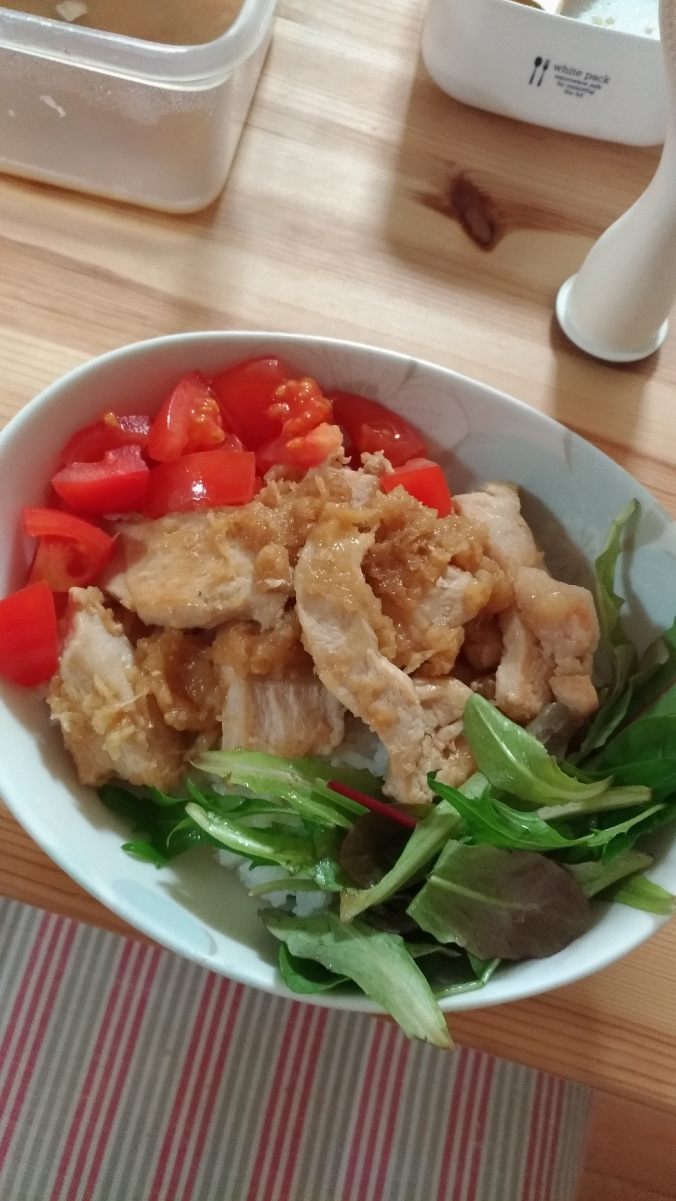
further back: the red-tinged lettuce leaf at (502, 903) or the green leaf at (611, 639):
the green leaf
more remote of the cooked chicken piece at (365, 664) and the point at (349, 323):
the point at (349, 323)
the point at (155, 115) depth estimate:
38 cm
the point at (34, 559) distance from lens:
34 cm
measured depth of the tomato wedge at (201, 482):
34 cm
